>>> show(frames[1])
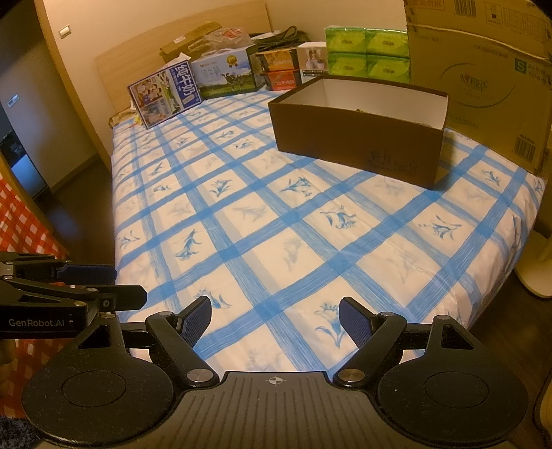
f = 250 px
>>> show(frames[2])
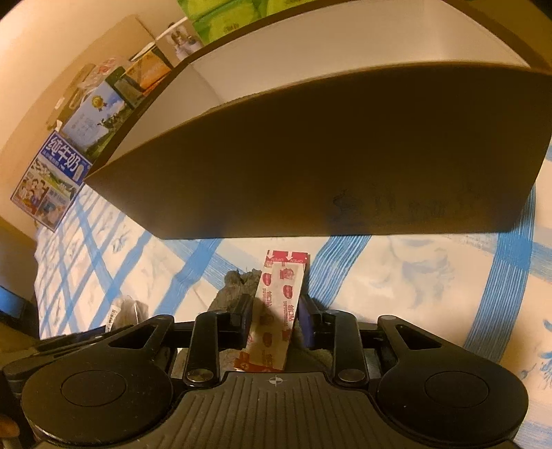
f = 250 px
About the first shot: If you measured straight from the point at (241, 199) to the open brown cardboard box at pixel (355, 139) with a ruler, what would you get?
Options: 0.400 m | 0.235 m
0.235 m
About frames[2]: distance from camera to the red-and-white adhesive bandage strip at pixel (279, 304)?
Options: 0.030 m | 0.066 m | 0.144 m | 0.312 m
0.144 m
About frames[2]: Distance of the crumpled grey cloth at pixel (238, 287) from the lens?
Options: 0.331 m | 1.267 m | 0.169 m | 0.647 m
0.169 m
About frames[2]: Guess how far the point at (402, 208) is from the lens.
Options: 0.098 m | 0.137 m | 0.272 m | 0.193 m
0.137 m
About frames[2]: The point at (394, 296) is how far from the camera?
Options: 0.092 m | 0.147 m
0.147 m
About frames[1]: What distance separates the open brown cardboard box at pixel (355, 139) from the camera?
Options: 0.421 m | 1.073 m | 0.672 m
0.421 m
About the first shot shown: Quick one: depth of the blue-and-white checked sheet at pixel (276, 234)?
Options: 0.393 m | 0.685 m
0.393 m
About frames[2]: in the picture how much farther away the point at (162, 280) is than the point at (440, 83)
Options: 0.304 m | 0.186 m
0.186 m
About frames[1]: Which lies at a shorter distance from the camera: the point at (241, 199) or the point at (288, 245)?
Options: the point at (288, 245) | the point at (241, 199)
the point at (288, 245)
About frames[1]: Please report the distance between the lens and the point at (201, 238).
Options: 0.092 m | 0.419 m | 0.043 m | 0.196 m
0.419 m
